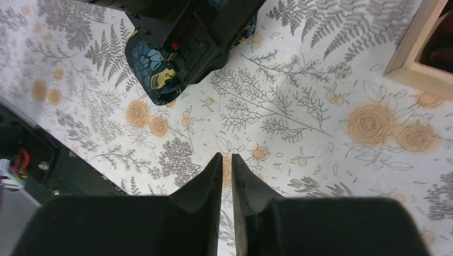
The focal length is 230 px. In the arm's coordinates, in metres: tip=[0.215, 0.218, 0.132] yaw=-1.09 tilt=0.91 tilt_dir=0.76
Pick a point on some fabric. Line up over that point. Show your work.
Fabric: pixel (335, 132)
Going straight down, the gripper lands at: (265, 145)
Gap right in the picture ≈ 0.075 m
Gap up in the picture ≈ 0.015 m
Picture right, in the arm's axes = (cos(yaw), sin(yaw)) = (cos(-1.09), sin(-1.09)) = (0.462, -0.887)
Picture up, in the arm's axes = (-sin(yaw), cos(yaw)) = (0.887, 0.462)
Move = gap right × picture right + gap up × picture up = 0.075 × (0.462, -0.887) + 0.015 × (0.887, 0.462) = (0.048, -0.060) m
Goal = tip + move = (0.215, 0.218) + (0.048, -0.060) = (0.263, 0.158) m
Length of the move = √(0.048² + (-0.060)²) = 0.077 m
Lined up before moving (within 0.02 m)? 0.077 ≥ 0.02, so no
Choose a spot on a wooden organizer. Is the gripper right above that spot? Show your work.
Wooden organizer: pixel (430, 79)
Going straight down, the gripper lands at: (265, 145)
Gap right in the picture ≈ 0.142 m
Gap up in the picture ≈ 0.058 m
Picture right, in the arm's axes = (cos(yaw), sin(yaw)) = (cos(-1.09), sin(-1.09)) = (0.462, -0.887)
Picture up, in the arm's axes = (-sin(yaw), cos(yaw)) = (0.887, 0.462)
Move = gap right × picture right + gap up × picture up = 0.142 × (0.462, -0.887) + 0.058 × (0.887, 0.462) = (0.117, -0.099) m
Goal = tip + move = (0.215, 0.218) + (0.117, -0.099) = (0.332, 0.119) m
Length of the move = √(0.117² + (-0.099)²) = 0.153 m
Lined up (within 0.02 m)? 0.153 ≥ 0.02, so no
